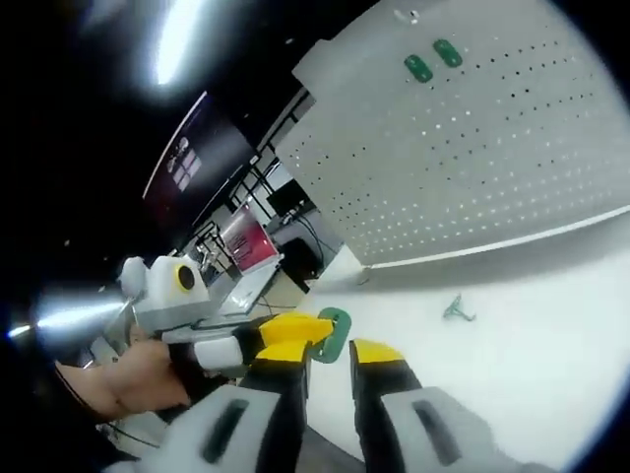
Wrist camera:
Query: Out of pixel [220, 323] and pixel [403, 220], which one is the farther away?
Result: pixel [403, 220]
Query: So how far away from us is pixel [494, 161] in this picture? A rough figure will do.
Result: 205 mm
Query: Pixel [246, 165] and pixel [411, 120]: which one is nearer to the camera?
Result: pixel [411, 120]
